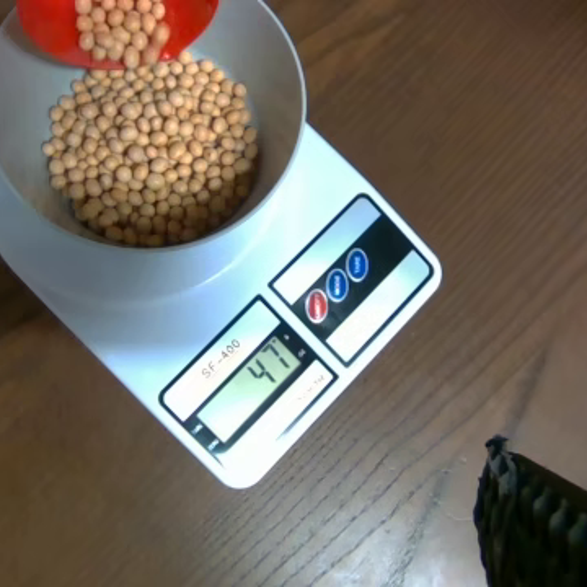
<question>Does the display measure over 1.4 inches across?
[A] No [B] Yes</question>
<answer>[A]</answer>
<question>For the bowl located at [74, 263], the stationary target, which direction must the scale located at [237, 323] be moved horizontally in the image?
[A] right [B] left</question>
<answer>[B]</answer>
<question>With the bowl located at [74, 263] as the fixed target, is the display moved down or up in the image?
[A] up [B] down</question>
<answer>[A]</answer>
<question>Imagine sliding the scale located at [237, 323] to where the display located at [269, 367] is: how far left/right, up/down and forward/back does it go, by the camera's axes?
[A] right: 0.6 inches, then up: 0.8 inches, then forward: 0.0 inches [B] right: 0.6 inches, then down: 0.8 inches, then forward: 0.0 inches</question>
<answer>[B]</answer>
